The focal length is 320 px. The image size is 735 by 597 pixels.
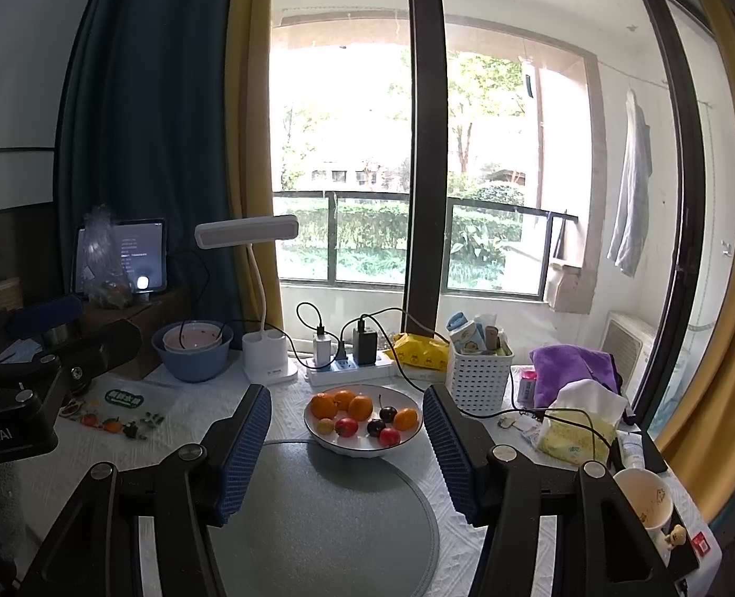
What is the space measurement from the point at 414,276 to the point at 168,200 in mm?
583

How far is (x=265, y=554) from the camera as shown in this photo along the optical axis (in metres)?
0.240

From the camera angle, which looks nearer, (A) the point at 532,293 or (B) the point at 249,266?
(B) the point at 249,266

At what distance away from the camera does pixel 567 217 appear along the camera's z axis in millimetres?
1954

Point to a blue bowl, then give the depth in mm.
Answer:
[193, 358], 504 mm

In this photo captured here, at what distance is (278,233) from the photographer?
0.457m

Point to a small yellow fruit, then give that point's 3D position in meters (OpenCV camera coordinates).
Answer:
(323, 424), at (-0.062, 0.182, 0.439)

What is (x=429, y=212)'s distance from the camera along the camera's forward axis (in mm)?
629

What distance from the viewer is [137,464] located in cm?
31.8

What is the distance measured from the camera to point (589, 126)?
5.182ft

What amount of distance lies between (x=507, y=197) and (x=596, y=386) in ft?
6.339

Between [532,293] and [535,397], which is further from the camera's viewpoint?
[532,293]

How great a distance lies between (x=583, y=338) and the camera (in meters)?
1.987

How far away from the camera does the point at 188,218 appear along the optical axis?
63.8 cm

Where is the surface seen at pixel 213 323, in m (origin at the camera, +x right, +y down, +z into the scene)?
(-0.323, 0.051, 0.623)

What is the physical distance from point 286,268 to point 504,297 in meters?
1.498

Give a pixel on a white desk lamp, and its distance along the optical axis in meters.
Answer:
(266, 360), 0.605 meters

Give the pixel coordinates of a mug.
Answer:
[644,501]

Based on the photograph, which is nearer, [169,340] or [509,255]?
[169,340]

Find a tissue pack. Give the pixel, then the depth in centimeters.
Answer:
(574,428), 37.2 centimeters

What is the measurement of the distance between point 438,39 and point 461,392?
2.305ft

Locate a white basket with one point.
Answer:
(479, 380)

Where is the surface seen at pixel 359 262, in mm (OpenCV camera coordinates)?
(-51, -224, 1998)
